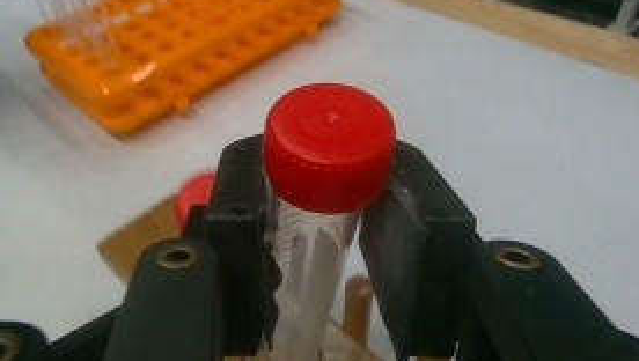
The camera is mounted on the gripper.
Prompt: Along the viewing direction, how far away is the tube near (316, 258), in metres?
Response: 0.084 meters

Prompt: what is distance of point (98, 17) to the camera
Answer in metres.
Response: 0.295 meters

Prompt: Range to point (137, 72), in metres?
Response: 0.317 meters

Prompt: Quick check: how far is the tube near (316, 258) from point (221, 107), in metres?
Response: 0.297 meters

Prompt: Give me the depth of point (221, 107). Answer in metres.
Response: 0.365 meters

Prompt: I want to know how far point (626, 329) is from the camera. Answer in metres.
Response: 0.245 meters

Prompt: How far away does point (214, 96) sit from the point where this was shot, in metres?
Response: 0.374 meters

